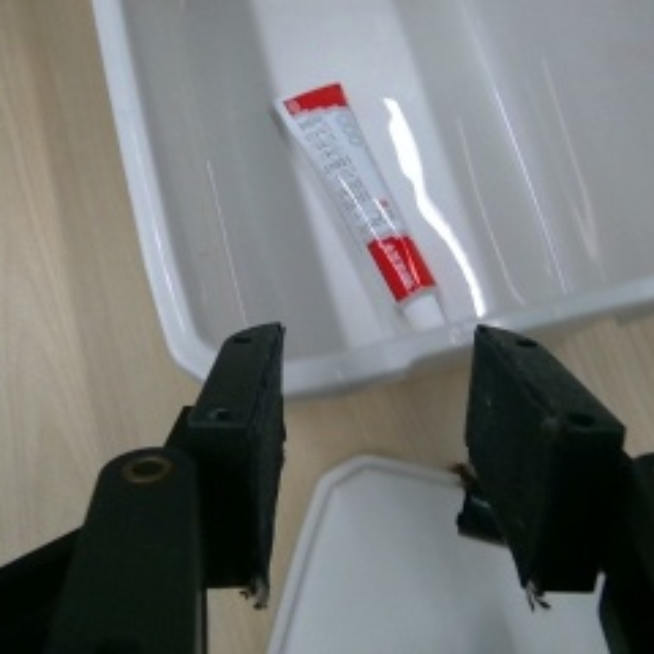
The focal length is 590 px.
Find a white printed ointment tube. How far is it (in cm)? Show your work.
Pixel: (317, 115)
Edge pixels: (344, 219), (391, 196)
Apparent size = √((391 - 344)² + (219 - 196)²) = 52 px
Actual size ≈ 2.4 cm
Depth = focal length · actual size / apparent size = 590 · 2.4 / 52 = 27.2 cm
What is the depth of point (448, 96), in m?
0.30
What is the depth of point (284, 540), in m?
0.25
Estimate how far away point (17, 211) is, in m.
0.28
